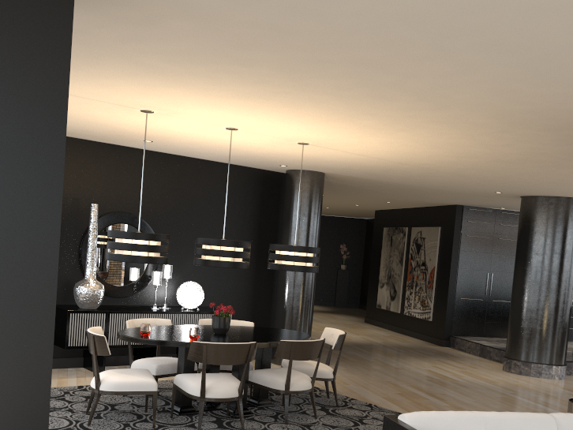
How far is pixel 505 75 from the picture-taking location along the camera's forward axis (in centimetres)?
415

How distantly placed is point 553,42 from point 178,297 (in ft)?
20.0

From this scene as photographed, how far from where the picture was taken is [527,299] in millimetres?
10589

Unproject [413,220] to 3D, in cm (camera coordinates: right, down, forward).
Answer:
(272, 13, 1499)

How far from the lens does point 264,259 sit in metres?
10.1

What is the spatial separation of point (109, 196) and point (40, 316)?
5.89 m

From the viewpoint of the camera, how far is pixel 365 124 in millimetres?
6003

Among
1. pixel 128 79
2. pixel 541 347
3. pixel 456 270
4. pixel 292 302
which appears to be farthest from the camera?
pixel 456 270

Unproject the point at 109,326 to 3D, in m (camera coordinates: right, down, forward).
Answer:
(-2.04, 1.28, 7.89)

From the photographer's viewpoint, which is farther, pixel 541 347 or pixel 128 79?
pixel 541 347

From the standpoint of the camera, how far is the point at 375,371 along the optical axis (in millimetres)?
9779

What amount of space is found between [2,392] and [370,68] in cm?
272

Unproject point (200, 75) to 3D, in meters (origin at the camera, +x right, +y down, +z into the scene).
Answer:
(-0.57, -0.92, 4.73)

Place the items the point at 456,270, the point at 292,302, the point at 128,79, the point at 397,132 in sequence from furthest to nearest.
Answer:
the point at 456,270 → the point at 292,302 → the point at 397,132 → the point at 128,79

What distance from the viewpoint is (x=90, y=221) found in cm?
798

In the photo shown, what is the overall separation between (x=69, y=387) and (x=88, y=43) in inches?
165

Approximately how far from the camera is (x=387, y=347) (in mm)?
12484

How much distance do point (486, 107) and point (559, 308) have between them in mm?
6400

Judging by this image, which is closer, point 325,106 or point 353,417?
point 325,106

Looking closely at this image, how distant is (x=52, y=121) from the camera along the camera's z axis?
283 cm

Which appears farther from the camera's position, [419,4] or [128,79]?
[128,79]

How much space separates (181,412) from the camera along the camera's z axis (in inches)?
248

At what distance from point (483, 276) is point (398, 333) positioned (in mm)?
2453
